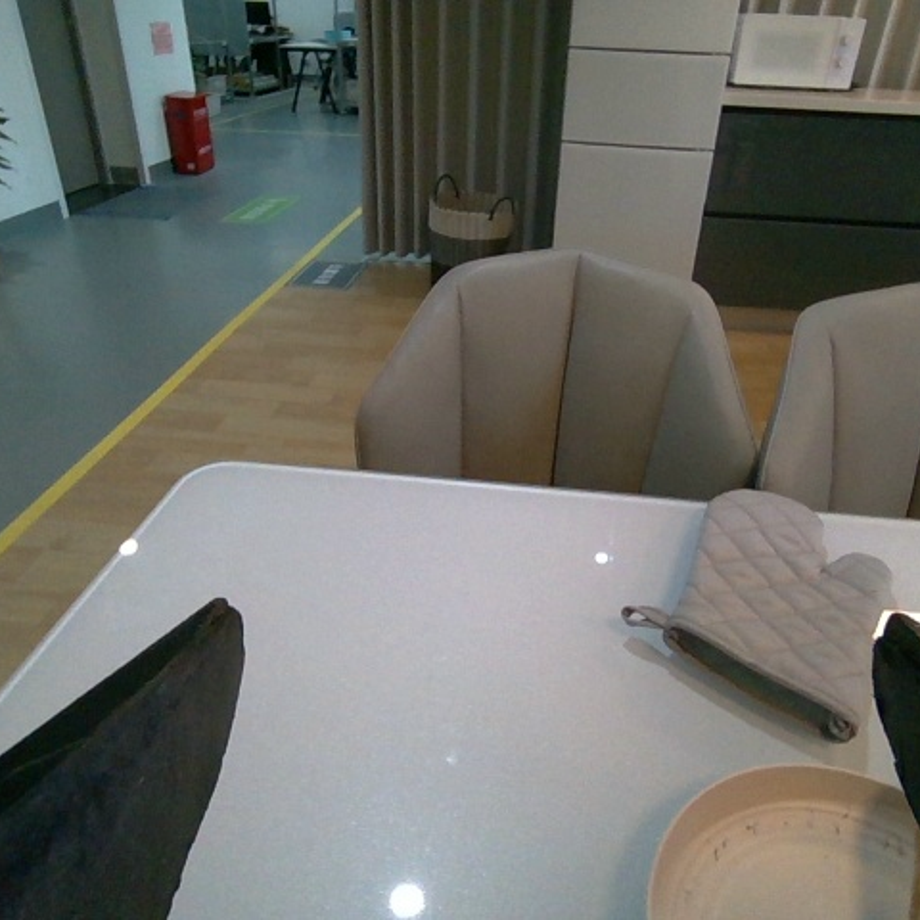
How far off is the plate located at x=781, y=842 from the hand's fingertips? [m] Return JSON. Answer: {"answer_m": 0.414}
